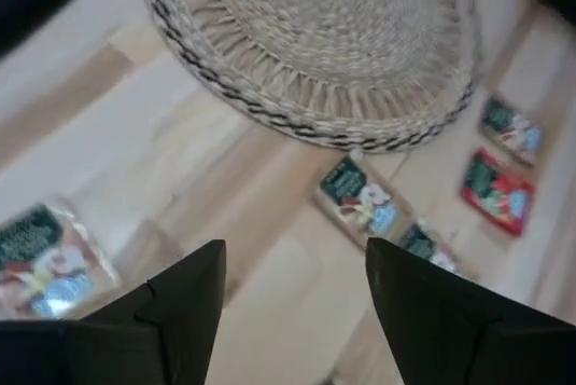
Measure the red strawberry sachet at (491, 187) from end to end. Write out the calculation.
Physical span ≈ 7.5 cm
Edge pixels: (468, 170), (528, 215)
Span in the image = sqrt((528 - 468)^2 + (215 - 170)^2) = 75 px
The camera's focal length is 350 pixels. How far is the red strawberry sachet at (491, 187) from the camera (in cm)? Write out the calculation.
Depth = focal length * physical span / span in the image = 350 * 7.5 / 75 = 35.0 cm
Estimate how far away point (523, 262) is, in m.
0.324
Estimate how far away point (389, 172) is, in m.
0.315
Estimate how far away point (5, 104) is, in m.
0.245
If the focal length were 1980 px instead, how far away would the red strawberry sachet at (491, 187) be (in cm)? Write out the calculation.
Depth = focal length * physical span / span in the image = 1980 * 7.5 / 75 = 198.0 cm
